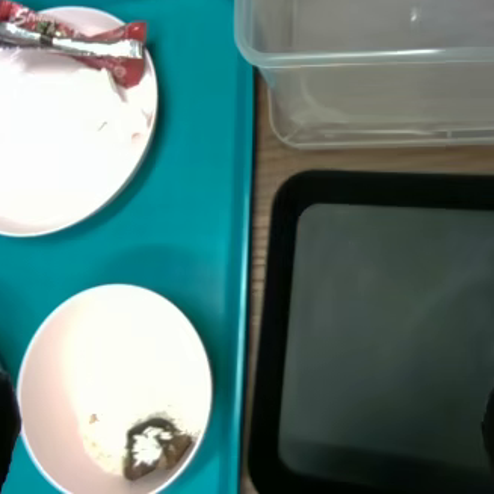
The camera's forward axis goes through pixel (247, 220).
Report the vector from the camera to the red-and-white candy wrapper as three numbers in mm, with axes x right, y up, z backward.
=> (-90, 112, -362)
